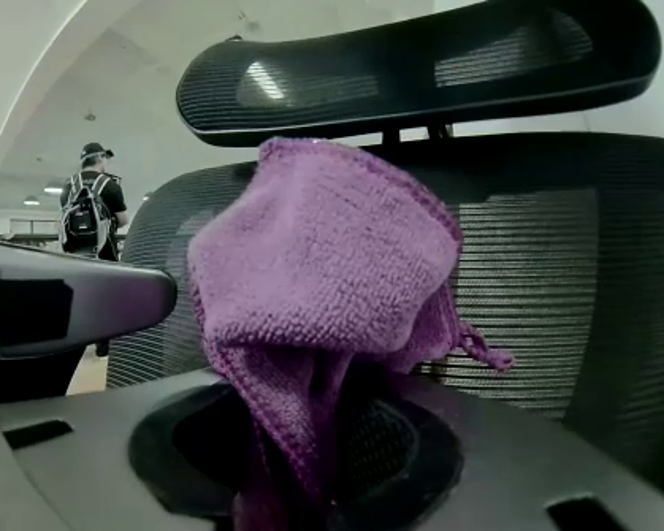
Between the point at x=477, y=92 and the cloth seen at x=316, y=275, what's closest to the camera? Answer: The cloth seen at x=316, y=275.
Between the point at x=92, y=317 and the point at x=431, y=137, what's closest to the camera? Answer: The point at x=92, y=317.
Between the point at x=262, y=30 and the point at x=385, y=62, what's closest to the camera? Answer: The point at x=385, y=62.
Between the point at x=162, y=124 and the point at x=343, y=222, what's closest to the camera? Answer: The point at x=343, y=222.
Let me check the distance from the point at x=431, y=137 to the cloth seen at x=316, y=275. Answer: 14.9 cm.
